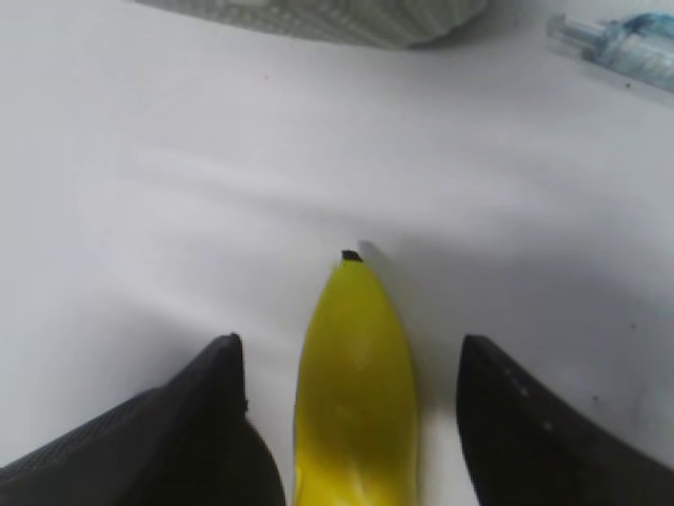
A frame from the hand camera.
(1) How far must the end effector travel sideways and vertically to aim directly at the banana at (357, 395), in cm?
Solution: 0.2 right, then 0.9 down
(2) How far does the hand have to reach forward to get level with the banana at (357, 395), in cm? Number only.
Solution: 0.8
